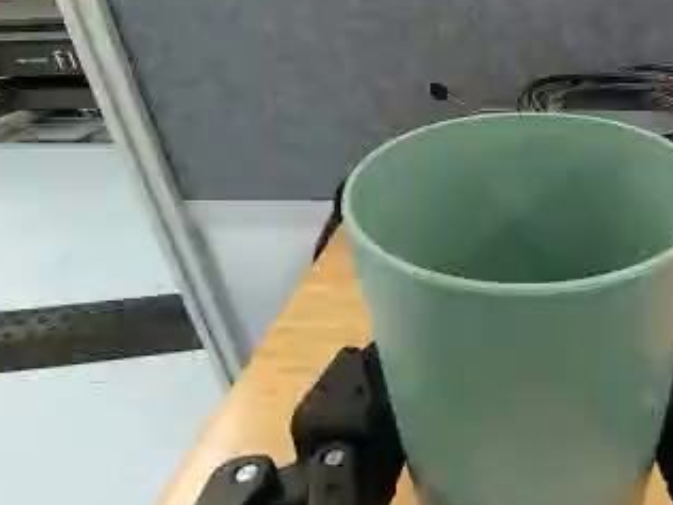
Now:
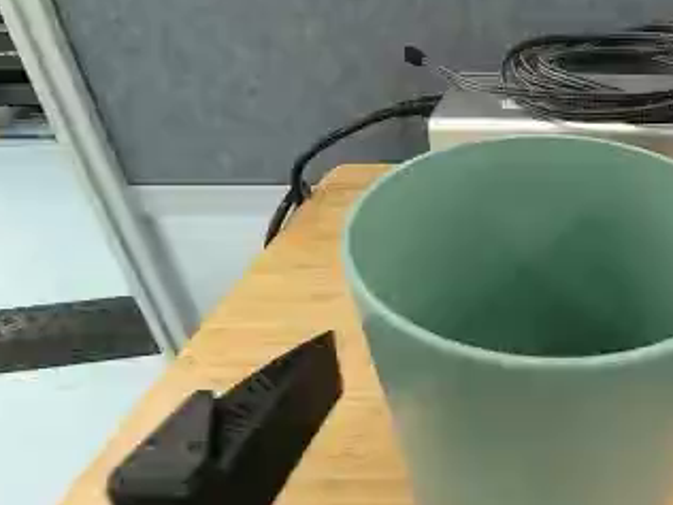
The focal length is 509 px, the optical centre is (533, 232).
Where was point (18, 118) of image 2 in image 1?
[37, 122]
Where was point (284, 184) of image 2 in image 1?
[325, 201]
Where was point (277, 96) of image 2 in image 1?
[317, 123]
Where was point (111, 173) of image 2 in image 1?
[168, 190]
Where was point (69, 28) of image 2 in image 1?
[135, 64]
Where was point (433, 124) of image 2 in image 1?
hidden
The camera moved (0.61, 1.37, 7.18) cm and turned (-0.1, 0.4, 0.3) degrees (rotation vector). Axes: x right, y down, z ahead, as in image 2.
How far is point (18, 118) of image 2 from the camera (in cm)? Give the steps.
Match in image 1: (37, 122)
Lens distortion: too large to triangulate
Depth by eye ≈ 264.2 cm
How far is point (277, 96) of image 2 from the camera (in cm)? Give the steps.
Match in image 1: (317, 123)
Lens distortion: small
Corrected for the turn = (317, 123) rotated by (0.1, -0.4, -0.3) degrees = (312, 123)
Parallax in x = 312 − 277 = 35 px
Pixels from centre = 312 − 533 = -221 px
Depth = (focal length × move right − pixels from centre × move ahead) ÷ parallax = (509 × 0.61 − (-221) × 7.18) ÷ 35 = (310.49 − (-1586.78)) ÷ 35 = 1897.27 ÷ 35 = 54.2 cm
